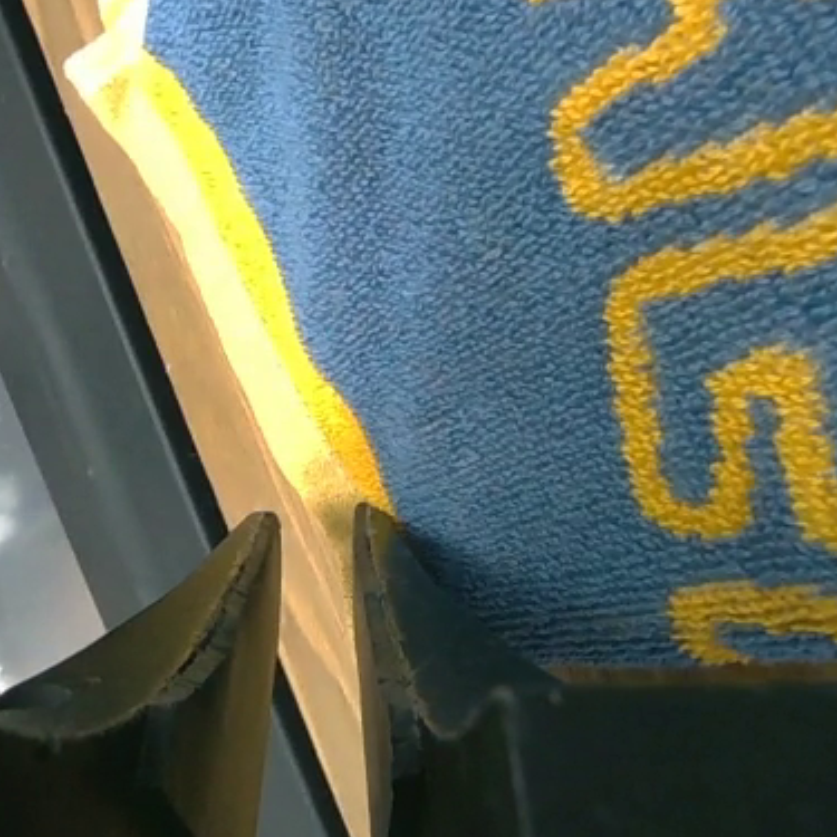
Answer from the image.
> Must the jaws be moved left so they line up with the towel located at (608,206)? Return JSON.
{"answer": false}
